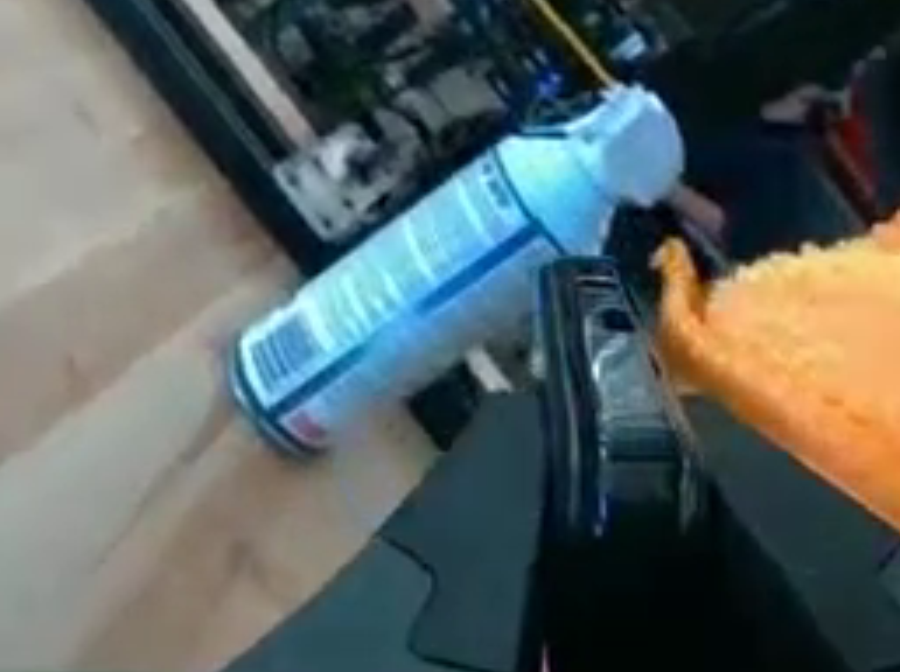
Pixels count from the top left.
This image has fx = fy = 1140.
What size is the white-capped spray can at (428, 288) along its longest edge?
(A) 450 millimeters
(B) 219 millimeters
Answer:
(B) 219 millimeters
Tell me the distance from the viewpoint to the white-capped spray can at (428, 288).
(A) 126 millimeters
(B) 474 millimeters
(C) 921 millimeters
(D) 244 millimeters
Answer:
(B) 474 millimeters
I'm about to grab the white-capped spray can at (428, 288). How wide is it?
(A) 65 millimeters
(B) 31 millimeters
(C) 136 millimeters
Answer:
(A) 65 millimeters
